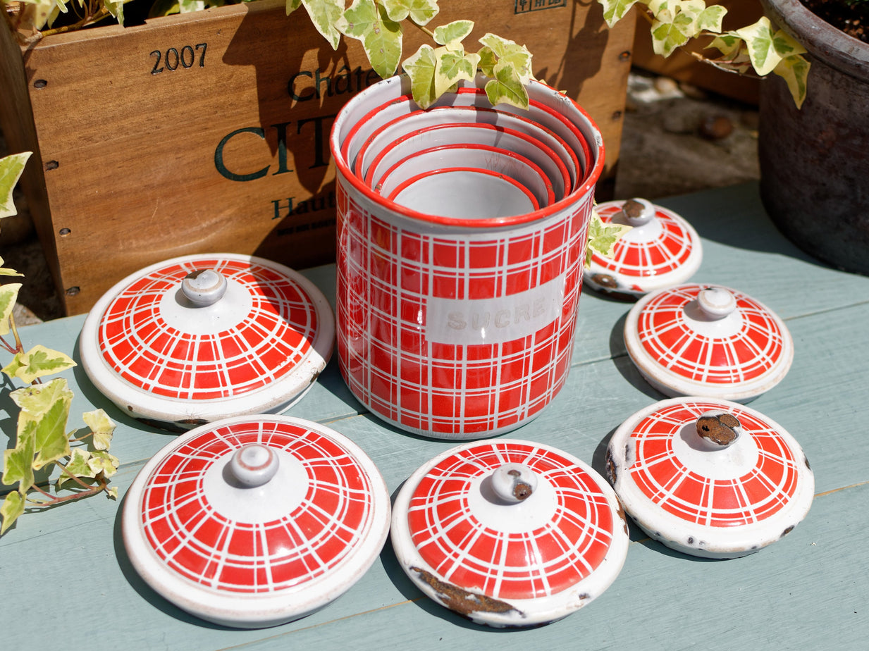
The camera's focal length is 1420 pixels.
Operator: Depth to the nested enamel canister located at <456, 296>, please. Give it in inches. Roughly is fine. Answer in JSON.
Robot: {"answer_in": 30}
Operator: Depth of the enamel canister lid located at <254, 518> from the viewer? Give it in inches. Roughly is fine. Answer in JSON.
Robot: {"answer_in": 29}
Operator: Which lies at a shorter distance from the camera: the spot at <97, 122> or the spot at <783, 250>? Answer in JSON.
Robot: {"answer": "spot at <97, 122>"}
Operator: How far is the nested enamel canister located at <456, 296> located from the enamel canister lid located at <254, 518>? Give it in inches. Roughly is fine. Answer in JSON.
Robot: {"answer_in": 6}
